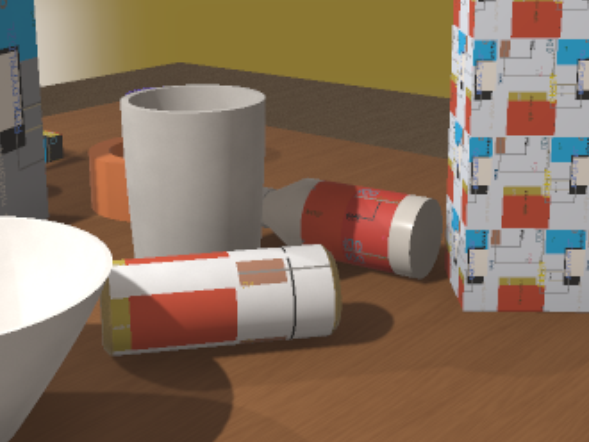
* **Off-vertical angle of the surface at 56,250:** 27 deg
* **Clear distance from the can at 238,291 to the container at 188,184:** 11 mm
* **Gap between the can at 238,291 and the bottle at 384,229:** 65 mm
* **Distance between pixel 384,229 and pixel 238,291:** 142 mm
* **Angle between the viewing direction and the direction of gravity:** 71 deg
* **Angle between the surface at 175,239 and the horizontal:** 86 deg
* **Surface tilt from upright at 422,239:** 0 deg
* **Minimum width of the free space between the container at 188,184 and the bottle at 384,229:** 34 mm
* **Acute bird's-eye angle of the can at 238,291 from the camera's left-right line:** 14 deg
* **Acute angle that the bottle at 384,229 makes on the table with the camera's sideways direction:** 31 deg
